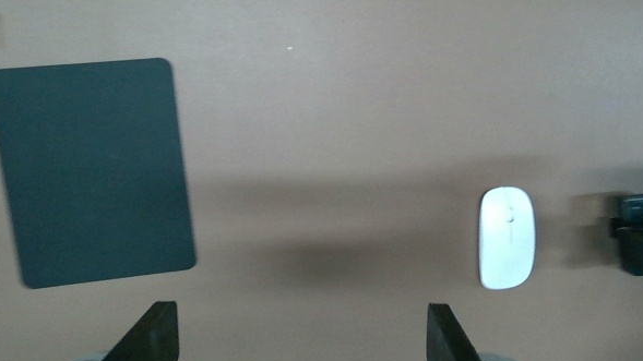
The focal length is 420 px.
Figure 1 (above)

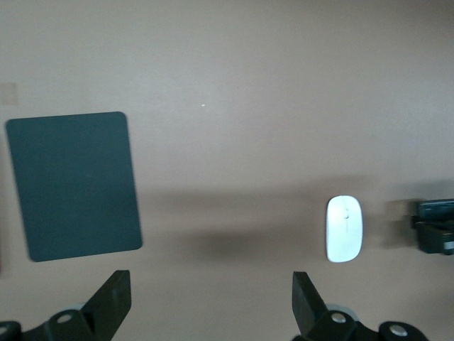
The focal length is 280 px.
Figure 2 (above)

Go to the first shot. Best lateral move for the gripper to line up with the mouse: right.
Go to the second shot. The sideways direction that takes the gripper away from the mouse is left.
